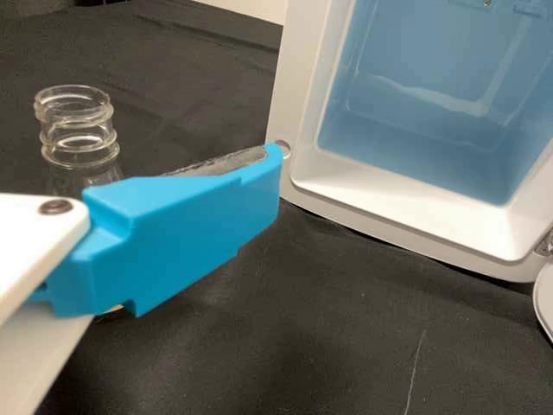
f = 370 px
- Is point x=314, y=18 farther from the camera than point x=401, y=58? Yes or no?
- No.
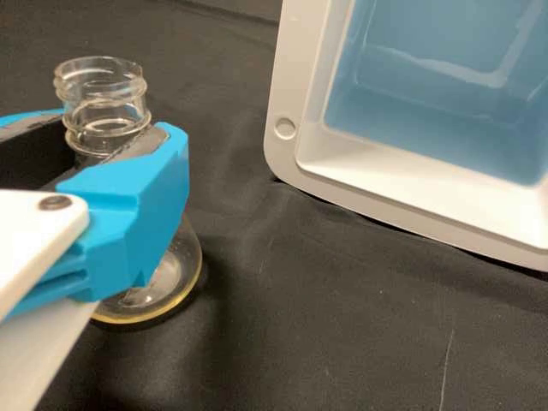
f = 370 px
- Is point x=533, y=193 farther from the camera than point x=427, y=23? Yes or no?
- No.
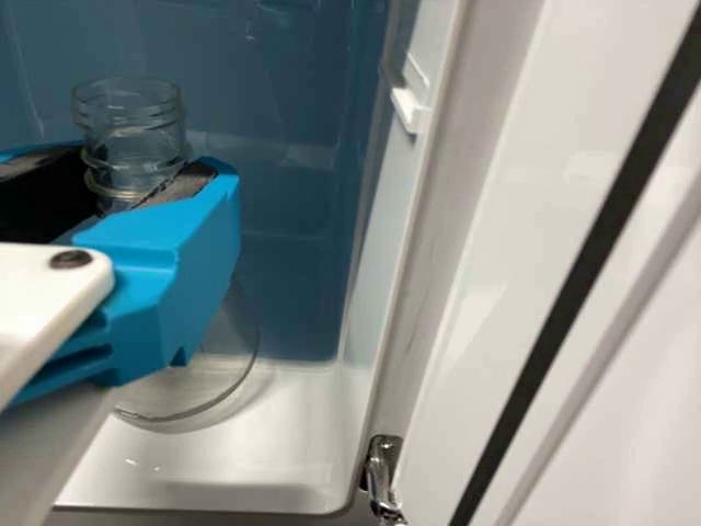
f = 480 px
- Is point x=257, y=402 farther from the camera than point x=262, y=161? Yes or no?
- No.
